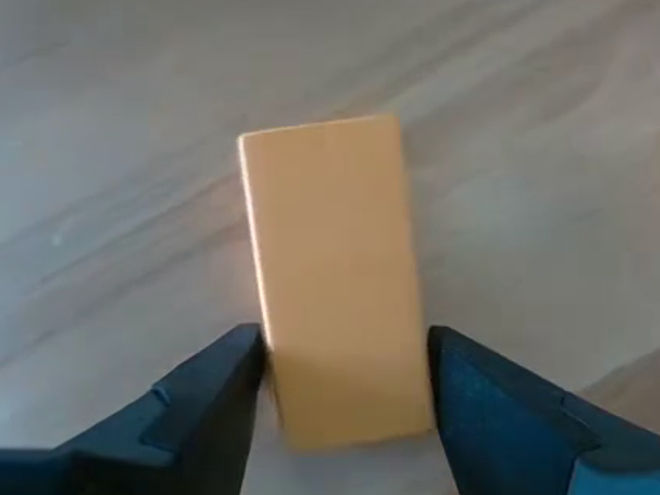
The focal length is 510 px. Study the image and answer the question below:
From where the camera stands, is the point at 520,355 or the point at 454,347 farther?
the point at 520,355

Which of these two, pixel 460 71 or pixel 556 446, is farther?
pixel 460 71

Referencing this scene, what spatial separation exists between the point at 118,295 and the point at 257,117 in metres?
0.047

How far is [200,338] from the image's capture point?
106mm

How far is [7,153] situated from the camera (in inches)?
3.91

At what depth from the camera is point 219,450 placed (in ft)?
0.241

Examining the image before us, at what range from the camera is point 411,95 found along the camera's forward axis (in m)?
0.110

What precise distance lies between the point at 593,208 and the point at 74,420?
12.1 cm

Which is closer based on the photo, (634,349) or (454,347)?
(454,347)

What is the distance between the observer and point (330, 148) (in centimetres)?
9.5

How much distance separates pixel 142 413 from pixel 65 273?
0.163 ft

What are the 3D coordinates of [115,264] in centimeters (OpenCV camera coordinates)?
(-4.4, 0.3, 10.3)

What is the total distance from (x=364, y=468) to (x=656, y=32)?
115 millimetres

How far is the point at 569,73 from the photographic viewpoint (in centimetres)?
11.4

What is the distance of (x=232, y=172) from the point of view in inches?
4.15

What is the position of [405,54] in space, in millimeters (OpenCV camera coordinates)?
(16, -41, 109)

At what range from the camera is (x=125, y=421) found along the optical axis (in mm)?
63
